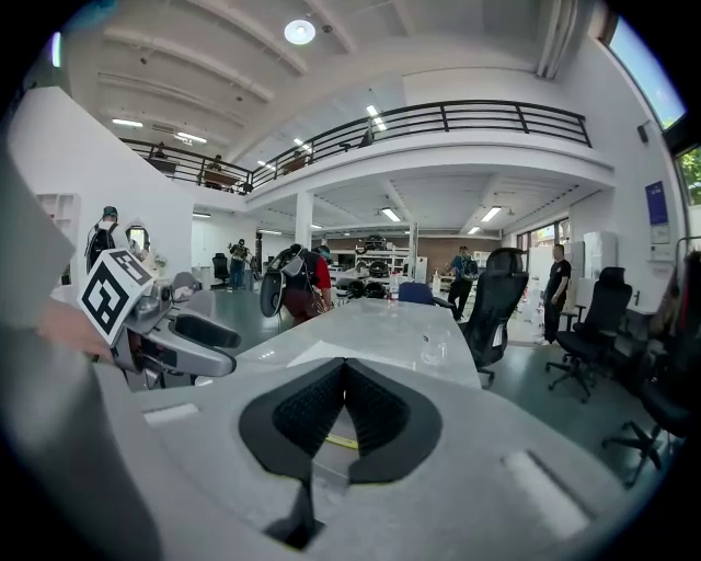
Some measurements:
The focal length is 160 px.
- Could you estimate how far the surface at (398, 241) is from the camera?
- It's roughly 5431 millimeters from the lens.
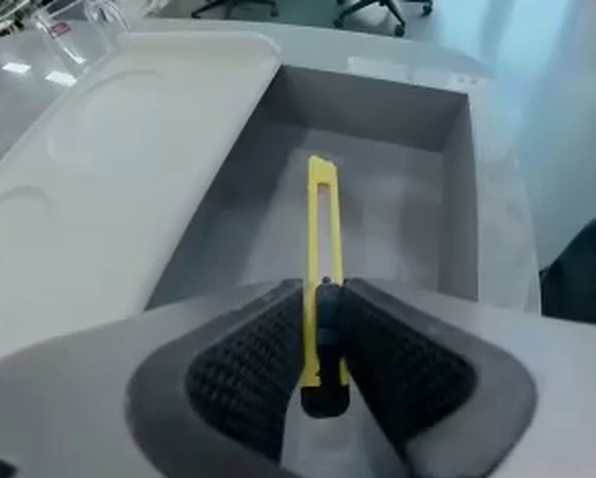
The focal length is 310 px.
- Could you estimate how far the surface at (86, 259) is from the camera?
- It's roughly 115 millimeters from the lens.
